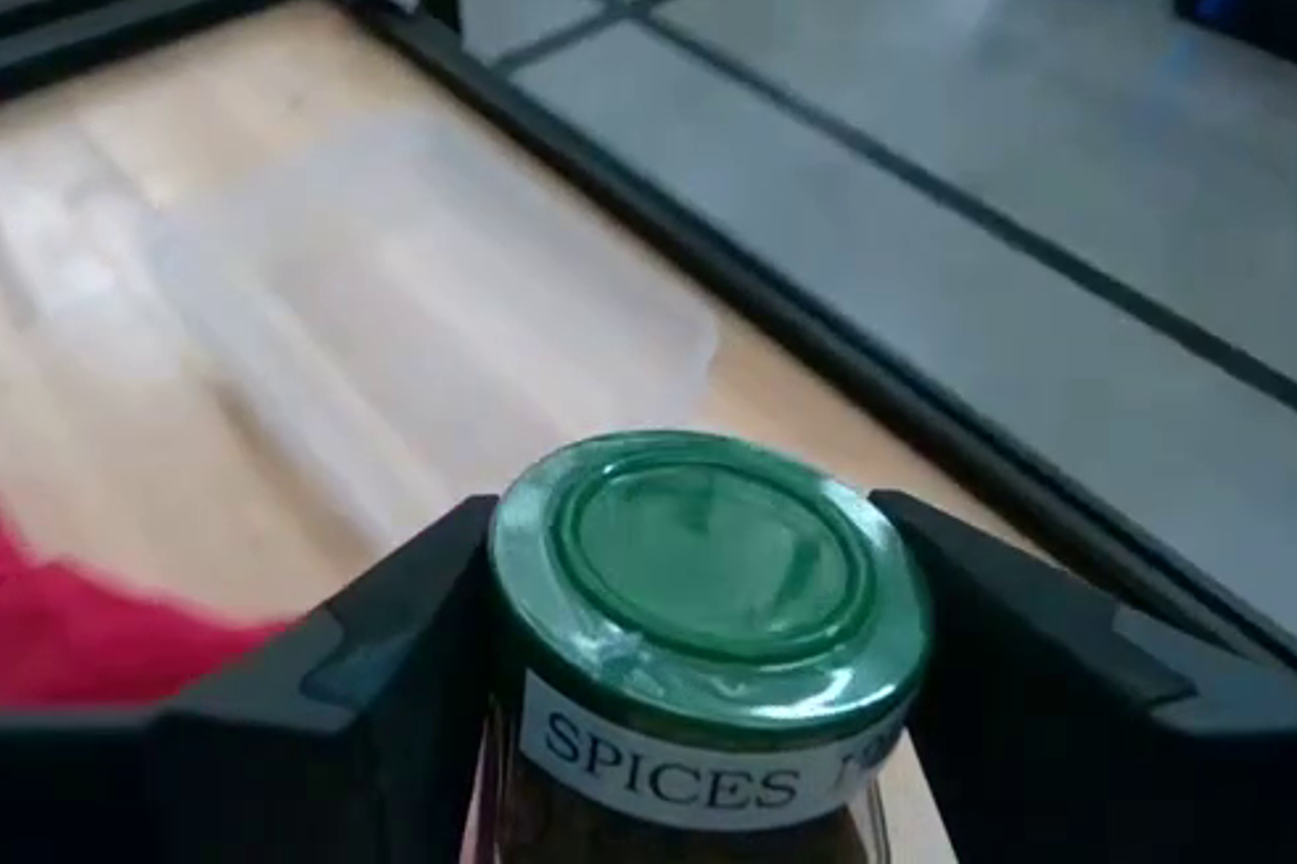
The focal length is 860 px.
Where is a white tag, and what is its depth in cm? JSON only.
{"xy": [682, 786], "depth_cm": 8.0}
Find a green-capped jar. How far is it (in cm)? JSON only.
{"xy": [717, 609], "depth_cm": 8.7}
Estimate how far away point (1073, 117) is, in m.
1.981
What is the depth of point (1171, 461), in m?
1.383
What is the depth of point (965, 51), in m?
2.149
